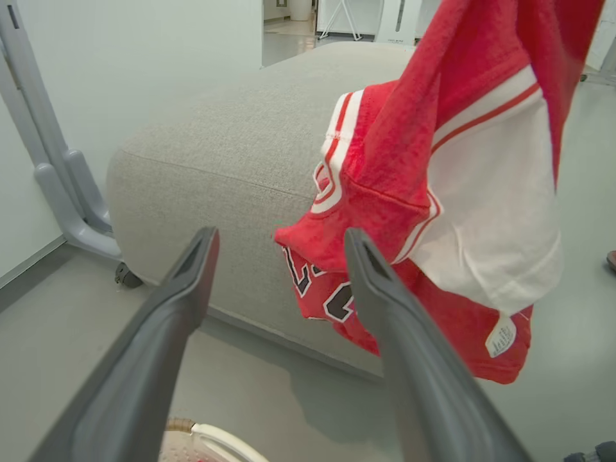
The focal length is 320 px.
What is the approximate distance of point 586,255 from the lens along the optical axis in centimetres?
79.3

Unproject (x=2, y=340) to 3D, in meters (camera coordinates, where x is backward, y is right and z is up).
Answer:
(-0.496, -0.546, -0.199)

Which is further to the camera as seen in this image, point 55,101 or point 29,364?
point 55,101

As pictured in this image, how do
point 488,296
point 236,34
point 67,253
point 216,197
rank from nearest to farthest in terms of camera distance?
point 488,296, point 216,197, point 67,253, point 236,34

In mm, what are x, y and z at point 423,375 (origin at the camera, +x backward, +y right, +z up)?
(-67, 23, -29)

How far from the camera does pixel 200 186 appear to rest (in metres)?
0.37

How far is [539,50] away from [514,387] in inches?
21.56

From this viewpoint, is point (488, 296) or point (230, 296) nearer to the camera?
point (488, 296)

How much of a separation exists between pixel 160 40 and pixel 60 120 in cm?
34.4

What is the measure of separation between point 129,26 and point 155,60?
105 mm

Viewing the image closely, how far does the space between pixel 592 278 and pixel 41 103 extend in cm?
117.6

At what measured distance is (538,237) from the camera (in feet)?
0.59

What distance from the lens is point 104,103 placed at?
0.63m

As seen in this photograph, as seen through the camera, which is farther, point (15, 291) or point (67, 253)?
point (67, 253)

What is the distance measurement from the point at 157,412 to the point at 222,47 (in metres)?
1.17

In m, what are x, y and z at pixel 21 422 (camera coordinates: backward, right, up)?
(-0.408, -0.419, -0.284)

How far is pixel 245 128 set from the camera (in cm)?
41.4

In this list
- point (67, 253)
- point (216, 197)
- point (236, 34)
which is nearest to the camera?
point (216, 197)

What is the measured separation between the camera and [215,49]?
3.171 ft

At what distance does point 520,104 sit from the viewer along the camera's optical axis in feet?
0.53

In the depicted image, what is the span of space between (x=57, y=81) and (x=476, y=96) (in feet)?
2.27

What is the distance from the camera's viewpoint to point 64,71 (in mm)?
531

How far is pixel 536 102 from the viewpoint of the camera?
163 mm
